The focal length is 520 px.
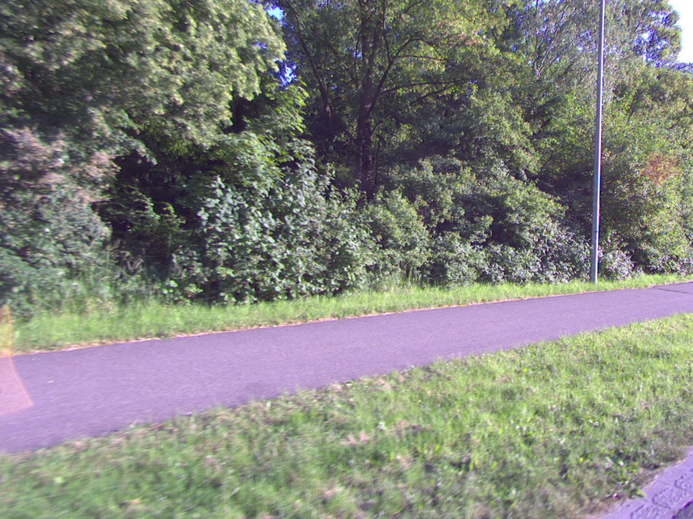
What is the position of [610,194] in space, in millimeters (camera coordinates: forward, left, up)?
(17548, -9401, 2212)

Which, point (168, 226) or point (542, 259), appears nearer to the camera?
point (168, 226)

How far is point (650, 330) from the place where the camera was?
27.0 feet

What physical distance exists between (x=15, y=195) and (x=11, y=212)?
1.42 ft

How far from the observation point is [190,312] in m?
7.92

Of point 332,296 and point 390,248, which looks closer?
point 332,296

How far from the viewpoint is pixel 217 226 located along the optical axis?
8.94 meters

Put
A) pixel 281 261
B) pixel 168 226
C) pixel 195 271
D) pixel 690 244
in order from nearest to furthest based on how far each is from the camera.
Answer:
1. pixel 195 271
2. pixel 281 261
3. pixel 168 226
4. pixel 690 244

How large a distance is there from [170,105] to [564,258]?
10868mm

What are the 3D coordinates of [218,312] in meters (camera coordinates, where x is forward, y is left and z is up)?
(8.04, 1.89, -0.76)

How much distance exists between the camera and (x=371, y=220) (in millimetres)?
11448

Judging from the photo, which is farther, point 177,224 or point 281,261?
point 177,224

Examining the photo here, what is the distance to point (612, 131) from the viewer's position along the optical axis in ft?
53.1

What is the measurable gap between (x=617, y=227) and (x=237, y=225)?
11.6m

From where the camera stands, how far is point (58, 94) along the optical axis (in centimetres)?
839

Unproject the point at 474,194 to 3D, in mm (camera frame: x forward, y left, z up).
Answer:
(13066, -3303, 1627)

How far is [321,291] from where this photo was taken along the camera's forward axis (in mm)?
9995

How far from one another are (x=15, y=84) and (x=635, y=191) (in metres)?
15.1

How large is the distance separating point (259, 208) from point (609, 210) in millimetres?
11604

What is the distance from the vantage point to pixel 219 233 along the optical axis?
9.13 metres

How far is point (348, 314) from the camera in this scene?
8630 millimetres

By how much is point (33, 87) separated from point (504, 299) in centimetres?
917

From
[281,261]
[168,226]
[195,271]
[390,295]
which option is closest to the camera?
[195,271]
